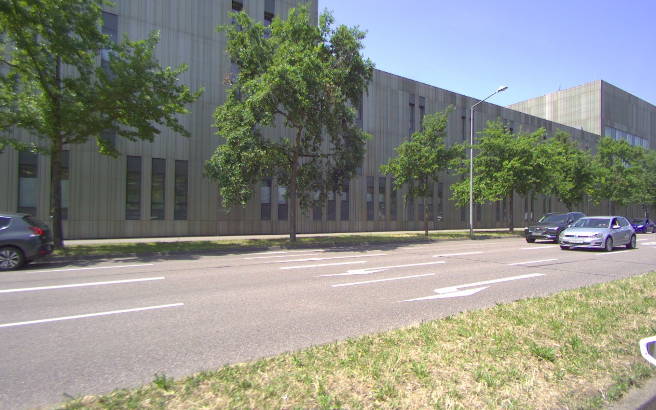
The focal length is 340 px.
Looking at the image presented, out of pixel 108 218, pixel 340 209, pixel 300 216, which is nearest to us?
pixel 108 218

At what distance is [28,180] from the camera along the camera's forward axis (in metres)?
17.7

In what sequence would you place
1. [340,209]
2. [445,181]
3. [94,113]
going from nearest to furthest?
[94,113], [340,209], [445,181]

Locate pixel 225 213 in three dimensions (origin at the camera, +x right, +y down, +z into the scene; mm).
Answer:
(-7110, 413, 22719)

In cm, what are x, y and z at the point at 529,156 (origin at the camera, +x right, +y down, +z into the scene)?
(1513, -372, 2552)

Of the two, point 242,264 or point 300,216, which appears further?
point 300,216

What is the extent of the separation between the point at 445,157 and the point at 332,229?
10034 millimetres

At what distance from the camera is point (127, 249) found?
1294 centimetres

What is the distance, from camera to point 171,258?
1139 centimetres

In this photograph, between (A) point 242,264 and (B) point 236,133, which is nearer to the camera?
(A) point 242,264

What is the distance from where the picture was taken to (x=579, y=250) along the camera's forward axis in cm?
1280

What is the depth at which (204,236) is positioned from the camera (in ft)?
63.6

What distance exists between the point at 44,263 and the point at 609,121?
71.4 meters

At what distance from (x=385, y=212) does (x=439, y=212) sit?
690cm

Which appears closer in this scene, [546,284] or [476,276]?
[546,284]

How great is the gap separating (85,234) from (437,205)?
93.7 feet

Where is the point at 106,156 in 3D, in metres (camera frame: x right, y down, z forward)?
(-12.81, -2.79, 19.27)

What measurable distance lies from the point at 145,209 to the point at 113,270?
12891 mm

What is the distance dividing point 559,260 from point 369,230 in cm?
1512

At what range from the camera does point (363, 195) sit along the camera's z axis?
94.3 ft

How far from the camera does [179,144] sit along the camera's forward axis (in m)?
21.3

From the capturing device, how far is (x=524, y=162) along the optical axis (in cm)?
2570

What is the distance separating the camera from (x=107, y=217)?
63.4 feet
